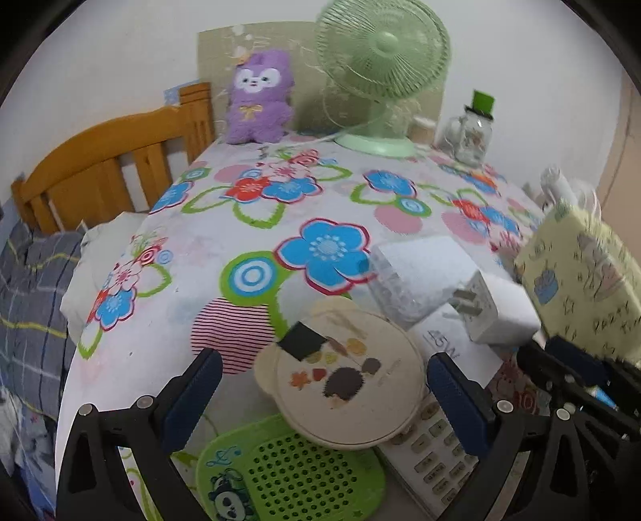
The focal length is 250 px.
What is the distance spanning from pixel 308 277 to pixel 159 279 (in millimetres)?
127

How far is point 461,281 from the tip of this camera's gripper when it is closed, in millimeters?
109

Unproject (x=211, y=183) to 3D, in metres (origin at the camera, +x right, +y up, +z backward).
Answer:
(-0.153, 0.133, -0.296)

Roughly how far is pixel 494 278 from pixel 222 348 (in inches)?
6.93

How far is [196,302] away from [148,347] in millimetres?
50

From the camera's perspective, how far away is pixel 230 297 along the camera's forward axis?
0.17 m

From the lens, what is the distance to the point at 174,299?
0.16 metres

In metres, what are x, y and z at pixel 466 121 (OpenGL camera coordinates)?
(0.317, 0.351, -0.393)

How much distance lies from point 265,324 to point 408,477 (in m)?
0.12

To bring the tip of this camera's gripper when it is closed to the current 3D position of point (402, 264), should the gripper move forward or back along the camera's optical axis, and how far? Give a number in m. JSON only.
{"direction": "forward", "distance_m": 0.031}

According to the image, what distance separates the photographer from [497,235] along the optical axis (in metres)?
0.26

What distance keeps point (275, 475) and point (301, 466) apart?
1.4 centimetres

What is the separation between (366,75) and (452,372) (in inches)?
15.75

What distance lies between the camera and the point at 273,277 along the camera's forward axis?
0.18 metres

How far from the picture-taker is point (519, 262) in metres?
0.19

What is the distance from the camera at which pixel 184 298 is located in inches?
6.49

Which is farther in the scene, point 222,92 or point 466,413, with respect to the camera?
point 222,92

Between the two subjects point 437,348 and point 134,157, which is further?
point 134,157

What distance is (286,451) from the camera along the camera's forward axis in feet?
0.32

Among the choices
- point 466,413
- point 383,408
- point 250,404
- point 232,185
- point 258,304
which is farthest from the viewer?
point 232,185

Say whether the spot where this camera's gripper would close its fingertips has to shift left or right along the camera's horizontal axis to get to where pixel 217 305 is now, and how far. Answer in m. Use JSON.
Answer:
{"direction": "left", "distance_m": 0.075}

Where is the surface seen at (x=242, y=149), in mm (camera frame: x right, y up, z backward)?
(-153, 247, -400)

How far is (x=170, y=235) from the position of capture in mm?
215

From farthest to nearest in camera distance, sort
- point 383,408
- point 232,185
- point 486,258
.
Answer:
point 232,185 → point 486,258 → point 383,408

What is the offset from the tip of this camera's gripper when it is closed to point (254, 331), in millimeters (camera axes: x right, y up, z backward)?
(-44, 2, -22)

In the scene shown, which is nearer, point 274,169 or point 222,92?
point 274,169

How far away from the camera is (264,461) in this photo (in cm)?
9.4
